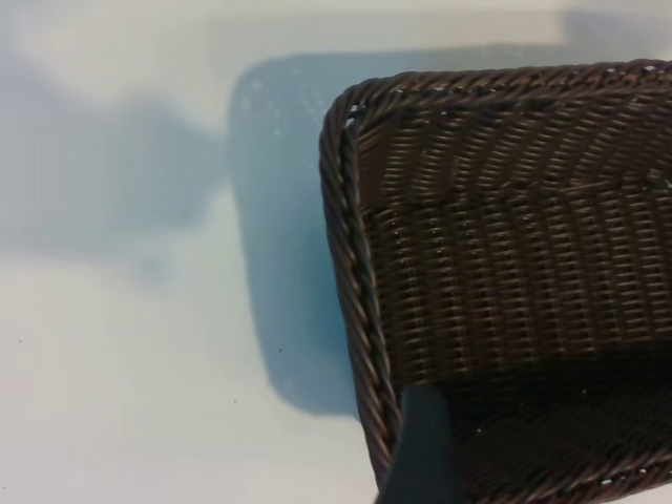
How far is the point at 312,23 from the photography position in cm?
33.5

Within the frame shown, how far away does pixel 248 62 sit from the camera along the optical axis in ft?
1.05

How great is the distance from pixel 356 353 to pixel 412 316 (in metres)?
0.09

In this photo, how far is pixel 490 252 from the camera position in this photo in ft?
1.06

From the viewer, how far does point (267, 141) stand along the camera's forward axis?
0.32m

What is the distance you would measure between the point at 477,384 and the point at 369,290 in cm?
12.0

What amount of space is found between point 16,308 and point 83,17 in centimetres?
15.8

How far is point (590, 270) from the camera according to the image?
1.116 feet

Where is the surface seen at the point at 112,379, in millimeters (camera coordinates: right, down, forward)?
(-113, 69, 269)

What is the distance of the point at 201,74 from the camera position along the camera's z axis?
311 millimetres

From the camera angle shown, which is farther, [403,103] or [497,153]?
[497,153]

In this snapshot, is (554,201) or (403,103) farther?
(554,201)

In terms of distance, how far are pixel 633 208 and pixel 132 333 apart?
1.028ft

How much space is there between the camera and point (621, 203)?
355mm

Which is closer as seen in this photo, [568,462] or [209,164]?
[568,462]

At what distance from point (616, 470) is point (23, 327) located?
0.909 ft

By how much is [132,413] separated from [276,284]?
96 millimetres

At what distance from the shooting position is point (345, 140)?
9.14 inches

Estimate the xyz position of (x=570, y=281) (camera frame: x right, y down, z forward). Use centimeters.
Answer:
(14.0, 2.7, 33.5)

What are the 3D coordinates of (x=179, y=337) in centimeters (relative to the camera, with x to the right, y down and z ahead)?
(-8.4, 5.1, 28.2)

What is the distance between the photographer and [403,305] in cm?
30.7
